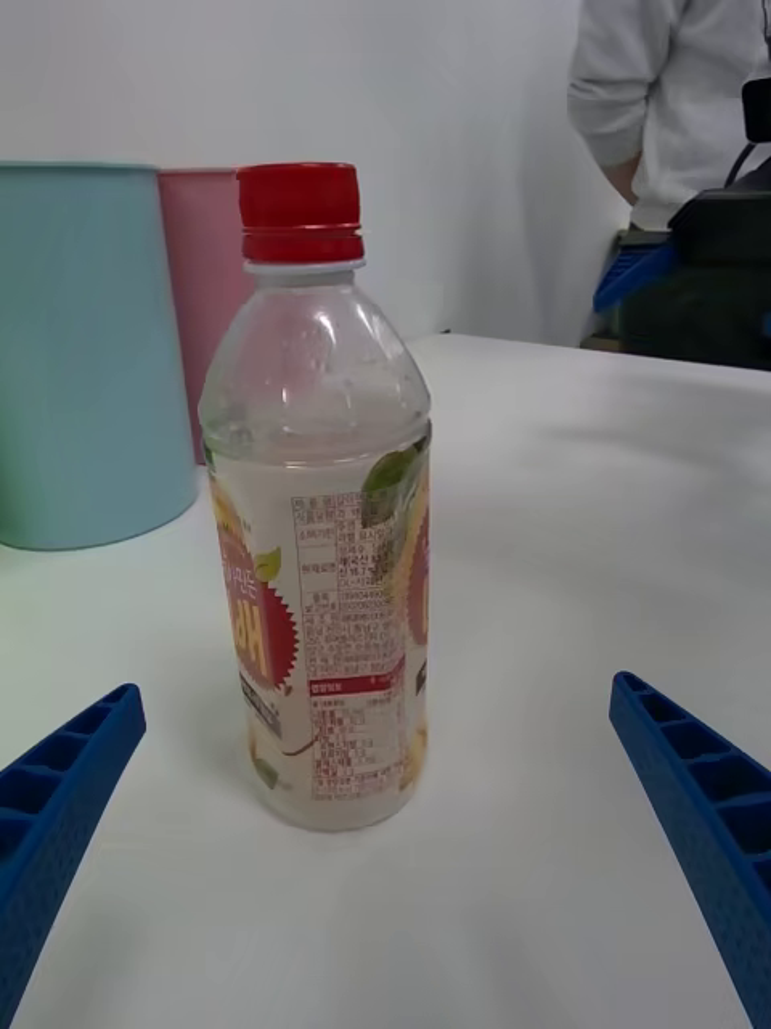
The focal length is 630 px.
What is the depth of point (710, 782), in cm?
11.7
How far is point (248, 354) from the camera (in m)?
0.16
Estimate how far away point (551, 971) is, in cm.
18.0
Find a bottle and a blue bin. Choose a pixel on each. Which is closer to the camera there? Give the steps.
Bottle: at (323, 516), depth ≈ 16.9 cm
Blue bin: at (87, 354), depth ≈ 36.6 cm
Depths: 16.9 < 36.6
Answer: bottle
